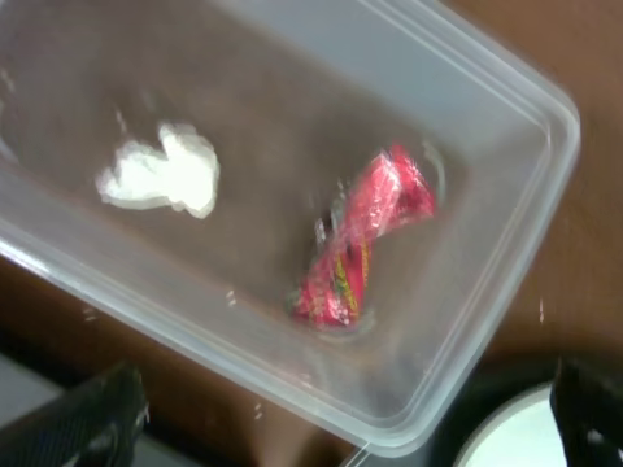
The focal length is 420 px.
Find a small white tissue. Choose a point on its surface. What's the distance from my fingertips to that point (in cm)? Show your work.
Where the fingertips would meet: at (347, 383), depth ≈ 9.5 cm
Small white tissue: at (166, 177), depth ≈ 23.1 cm
Ahead = object depth - fingertip depth = 23.1 - 9.5 = 13.6 cm
Right of the fingertips ≈ -10.1 cm
Down from the fingertips ≈ -6.5 cm
Distance = √(ahead² + right² + down²) = √(13.6² + (-10.1)² + (-6.5)²) = 18.1 cm
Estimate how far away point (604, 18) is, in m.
0.317
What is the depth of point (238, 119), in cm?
27.3
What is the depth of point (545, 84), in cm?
20.0
